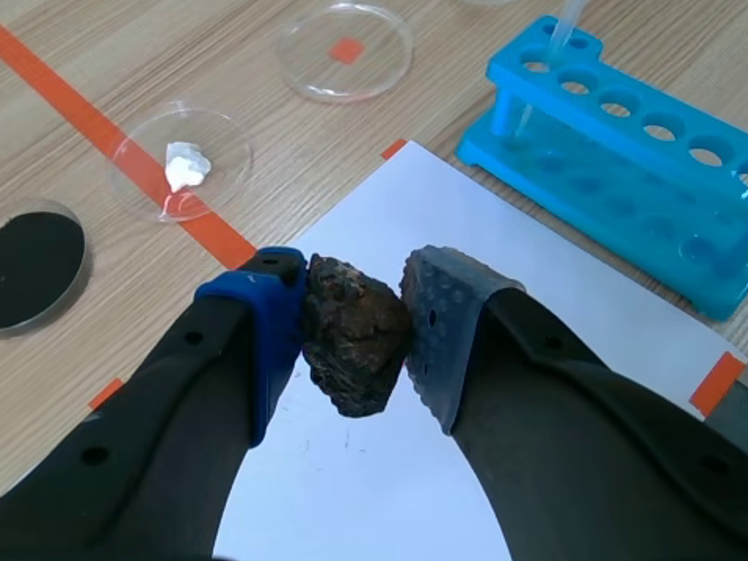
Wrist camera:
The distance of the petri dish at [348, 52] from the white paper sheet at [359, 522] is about 30 centimetres.
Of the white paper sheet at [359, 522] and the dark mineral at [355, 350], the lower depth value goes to the dark mineral.
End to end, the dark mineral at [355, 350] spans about 3 centimetres.
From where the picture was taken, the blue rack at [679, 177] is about 27 centimetres away.
